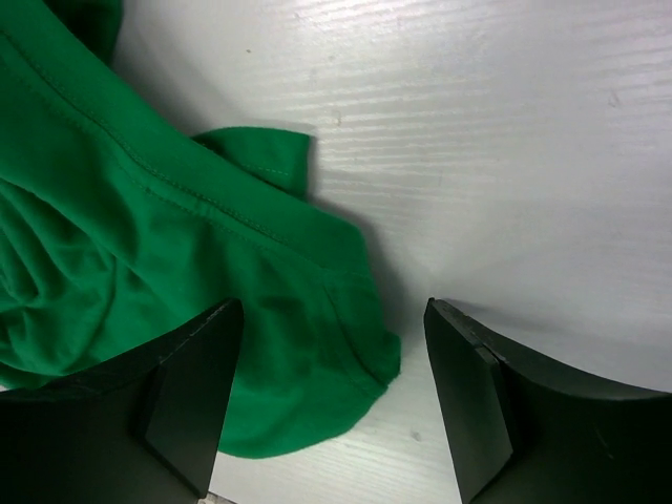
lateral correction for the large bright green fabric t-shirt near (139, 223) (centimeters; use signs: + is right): -7
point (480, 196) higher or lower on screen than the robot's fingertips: higher
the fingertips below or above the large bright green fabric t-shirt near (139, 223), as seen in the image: below
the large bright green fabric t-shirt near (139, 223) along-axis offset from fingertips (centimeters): 3
